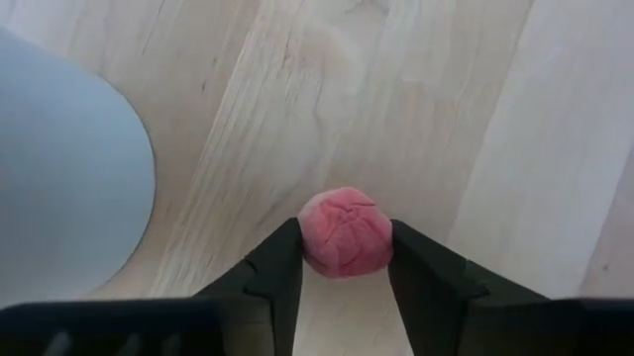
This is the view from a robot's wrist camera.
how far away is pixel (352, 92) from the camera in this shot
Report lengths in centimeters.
11.6 centimeters

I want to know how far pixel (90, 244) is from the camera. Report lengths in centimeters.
9.6 centimeters

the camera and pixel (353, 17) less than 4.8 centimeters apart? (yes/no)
no

